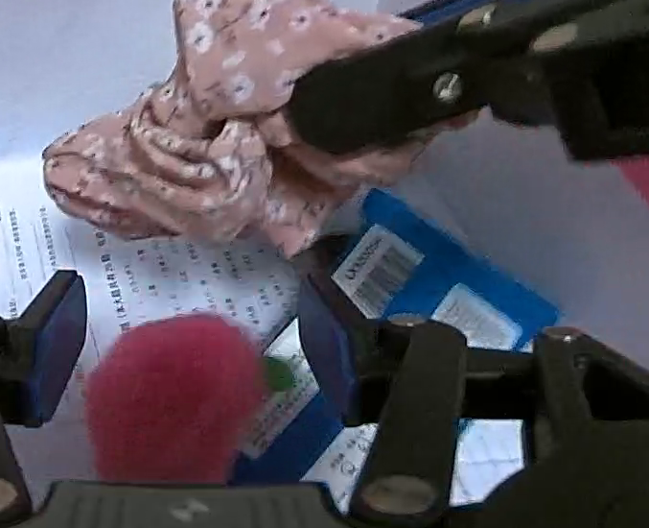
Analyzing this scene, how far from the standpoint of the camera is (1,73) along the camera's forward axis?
25.5cm

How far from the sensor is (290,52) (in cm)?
14.4

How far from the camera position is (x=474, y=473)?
0.806 feet

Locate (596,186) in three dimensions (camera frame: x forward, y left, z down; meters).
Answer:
(0.219, -0.089, -0.021)

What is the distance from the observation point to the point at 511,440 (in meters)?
0.25

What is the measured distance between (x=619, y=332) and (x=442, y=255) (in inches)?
2.79

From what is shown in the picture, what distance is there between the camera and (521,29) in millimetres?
104

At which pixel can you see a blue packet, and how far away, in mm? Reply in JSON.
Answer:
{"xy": [446, 287], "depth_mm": 253}

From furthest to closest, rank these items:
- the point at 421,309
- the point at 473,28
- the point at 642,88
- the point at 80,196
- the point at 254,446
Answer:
the point at 421,309
the point at 254,446
the point at 80,196
the point at 473,28
the point at 642,88

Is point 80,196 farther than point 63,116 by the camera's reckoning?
No

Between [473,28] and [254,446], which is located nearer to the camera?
[473,28]

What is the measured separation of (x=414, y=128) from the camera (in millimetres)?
133

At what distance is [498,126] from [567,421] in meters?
0.19

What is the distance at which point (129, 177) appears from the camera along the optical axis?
6.76 inches

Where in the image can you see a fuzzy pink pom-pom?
[173,397]

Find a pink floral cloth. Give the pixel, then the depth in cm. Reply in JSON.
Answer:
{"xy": [216, 124], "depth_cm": 15.9}

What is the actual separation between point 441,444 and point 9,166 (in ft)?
0.87

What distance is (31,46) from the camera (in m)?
0.25

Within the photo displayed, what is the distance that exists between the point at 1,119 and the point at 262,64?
17.6cm

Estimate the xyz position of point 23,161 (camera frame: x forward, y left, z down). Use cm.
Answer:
(29.1, 13.1, -4.2)
